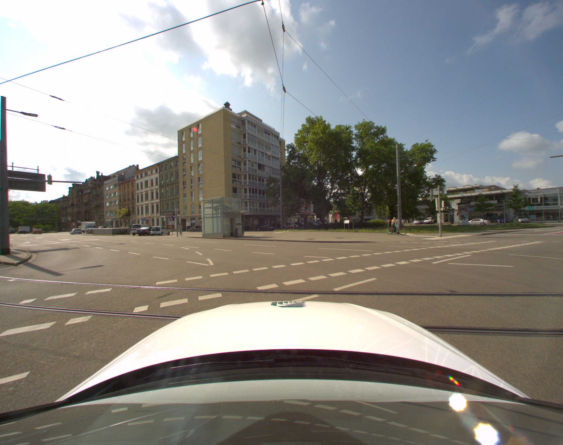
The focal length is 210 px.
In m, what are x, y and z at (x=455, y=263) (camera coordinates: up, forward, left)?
(-1.34, 6.86, -5.54)

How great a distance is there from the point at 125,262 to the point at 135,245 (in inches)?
361

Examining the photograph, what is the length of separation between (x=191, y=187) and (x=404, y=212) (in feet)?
154

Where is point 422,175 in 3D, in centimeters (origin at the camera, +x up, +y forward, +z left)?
(808, 3753, -2436)

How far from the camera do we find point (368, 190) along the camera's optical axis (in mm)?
39847

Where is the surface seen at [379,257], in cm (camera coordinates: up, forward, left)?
(-139, 822, -368)

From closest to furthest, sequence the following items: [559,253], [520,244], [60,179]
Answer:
[559,253] < [520,244] < [60,179]

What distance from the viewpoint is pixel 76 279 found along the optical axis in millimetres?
6530

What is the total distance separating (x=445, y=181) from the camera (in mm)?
41341

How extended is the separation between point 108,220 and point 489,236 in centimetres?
9735

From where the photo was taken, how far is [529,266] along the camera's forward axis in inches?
240

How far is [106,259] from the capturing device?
10.4 meters

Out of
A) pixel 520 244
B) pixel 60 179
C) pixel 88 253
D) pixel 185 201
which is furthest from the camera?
pixel 185 201

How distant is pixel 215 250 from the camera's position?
38.6 ft

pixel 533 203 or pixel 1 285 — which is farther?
pixel 533 203

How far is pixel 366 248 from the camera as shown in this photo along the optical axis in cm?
1105

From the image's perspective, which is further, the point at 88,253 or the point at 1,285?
the point at 88,253

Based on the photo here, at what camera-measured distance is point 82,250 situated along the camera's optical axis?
15.0 m

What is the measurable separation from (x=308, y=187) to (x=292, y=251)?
105 ft

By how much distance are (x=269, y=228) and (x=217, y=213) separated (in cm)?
1701

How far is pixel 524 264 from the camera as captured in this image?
6391 millimetres

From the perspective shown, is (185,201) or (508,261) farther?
(185,201)

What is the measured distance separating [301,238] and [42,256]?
16289 mm
